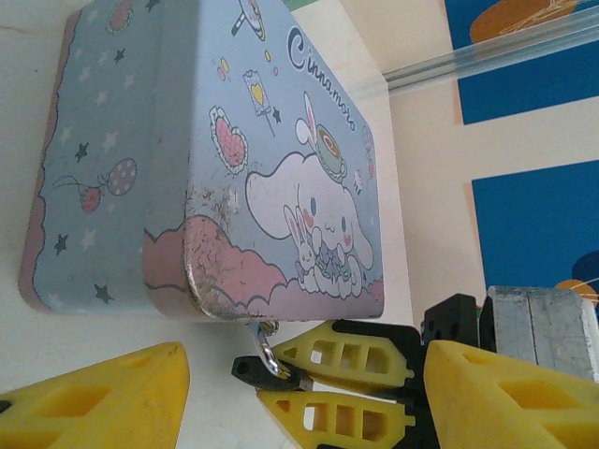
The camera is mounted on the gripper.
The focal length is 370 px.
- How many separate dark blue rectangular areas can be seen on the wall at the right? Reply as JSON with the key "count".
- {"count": 2}
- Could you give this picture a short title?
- Worn Cinnamoroll tin and yellow grippers
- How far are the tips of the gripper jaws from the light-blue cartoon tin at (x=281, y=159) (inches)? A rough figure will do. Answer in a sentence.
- Measured from the fingertips, the light-blue cartoon tin at (x=281, y=159) is 3 inches away.
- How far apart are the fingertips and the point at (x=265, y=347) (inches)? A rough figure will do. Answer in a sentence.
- Distance from the claw tips to the point at (x=265, y=347) is estimated at 2 inches.
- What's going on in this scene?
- A pale blue tin decorated with a white long-eared cartoon character sits on a white surface, with worn, rusty-looking paint along one edge. Yellow gripper fingers reach in from the bottom, and a pair of them is close to a metal loop at the tin's edge. A pale wall with blue areas and a clear bar can be seen on the right.
